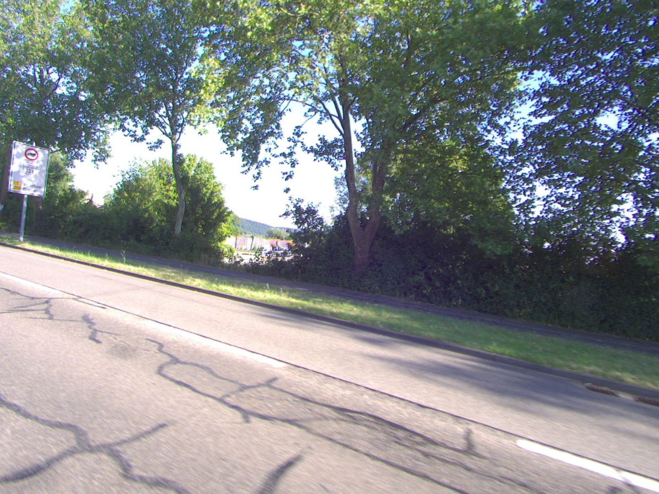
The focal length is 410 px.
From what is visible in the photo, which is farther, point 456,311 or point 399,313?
point 456,311

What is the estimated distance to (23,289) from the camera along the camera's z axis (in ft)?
28.9

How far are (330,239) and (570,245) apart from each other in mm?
10160

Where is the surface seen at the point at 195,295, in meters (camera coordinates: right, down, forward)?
(-3.61, 1.27, 11.12)

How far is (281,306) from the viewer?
10491 millimetres

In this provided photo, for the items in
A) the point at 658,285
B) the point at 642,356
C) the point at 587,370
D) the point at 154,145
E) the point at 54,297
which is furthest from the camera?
the point at 154,145

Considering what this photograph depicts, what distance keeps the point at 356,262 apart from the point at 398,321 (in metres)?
8.31

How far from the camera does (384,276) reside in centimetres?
1754

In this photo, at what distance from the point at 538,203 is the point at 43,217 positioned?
2983cm

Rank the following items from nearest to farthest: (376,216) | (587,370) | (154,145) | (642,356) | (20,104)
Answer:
(587,370) < (642,356) < (376,216) < (154,145) < (20,104)

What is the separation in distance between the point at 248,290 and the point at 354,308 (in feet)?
11.2

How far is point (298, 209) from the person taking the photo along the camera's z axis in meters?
20.0

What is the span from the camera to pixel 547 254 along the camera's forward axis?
15317 millimetres

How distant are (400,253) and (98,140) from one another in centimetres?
2785

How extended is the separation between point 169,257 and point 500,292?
17.1 meters

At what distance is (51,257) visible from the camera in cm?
1669

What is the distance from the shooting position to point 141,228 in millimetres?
25978

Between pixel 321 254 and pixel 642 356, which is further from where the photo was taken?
pixel 321 254

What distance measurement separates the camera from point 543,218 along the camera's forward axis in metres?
13.0

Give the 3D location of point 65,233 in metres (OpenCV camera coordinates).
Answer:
(-17.12, -0.82, 27.12)

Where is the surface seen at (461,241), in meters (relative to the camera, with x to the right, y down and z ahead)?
(5.58, -0.24, 16.87)

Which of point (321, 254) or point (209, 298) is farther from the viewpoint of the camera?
point (321, 254)

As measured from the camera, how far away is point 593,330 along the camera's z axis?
13495 millimetres
